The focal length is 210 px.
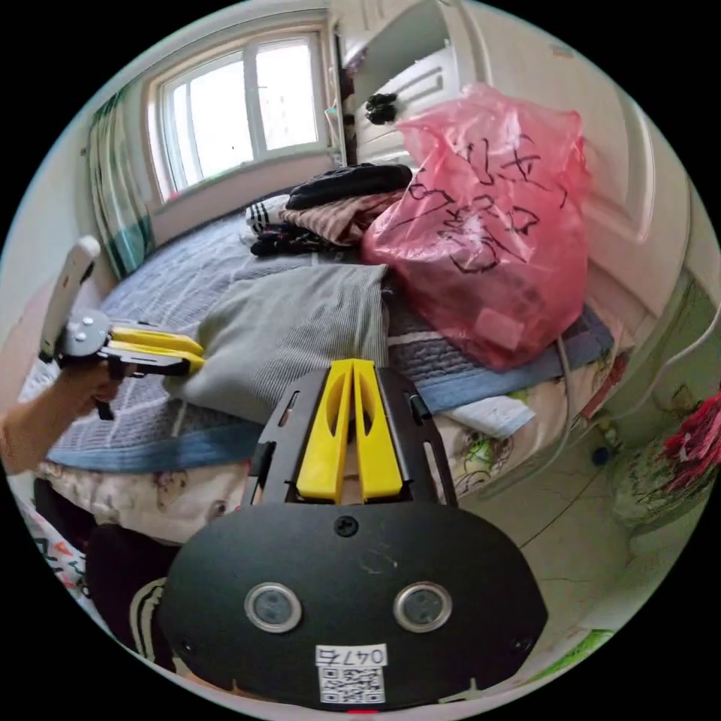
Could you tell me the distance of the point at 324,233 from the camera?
12.28 inches

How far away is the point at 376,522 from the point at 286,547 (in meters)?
0.024

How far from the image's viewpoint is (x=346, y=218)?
0.981 feet

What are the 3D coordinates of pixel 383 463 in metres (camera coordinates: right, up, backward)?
(0.007, -0.034, -0.067)

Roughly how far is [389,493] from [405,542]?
0.064 feet

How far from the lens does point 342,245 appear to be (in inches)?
12.75

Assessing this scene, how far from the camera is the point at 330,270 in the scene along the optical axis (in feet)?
0.747

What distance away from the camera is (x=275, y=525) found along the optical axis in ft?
0.140

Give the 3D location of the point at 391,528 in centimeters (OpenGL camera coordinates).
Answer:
(0.7, -4.1, -4.3)

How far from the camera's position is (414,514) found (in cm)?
4.6

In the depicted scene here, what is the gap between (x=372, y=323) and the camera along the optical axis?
175 millimetres

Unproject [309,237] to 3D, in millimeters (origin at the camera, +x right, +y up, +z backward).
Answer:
(-102, 241, -352)

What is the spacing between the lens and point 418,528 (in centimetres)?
4.3

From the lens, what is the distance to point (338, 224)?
300 millimetres

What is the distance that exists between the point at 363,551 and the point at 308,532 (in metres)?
0.015
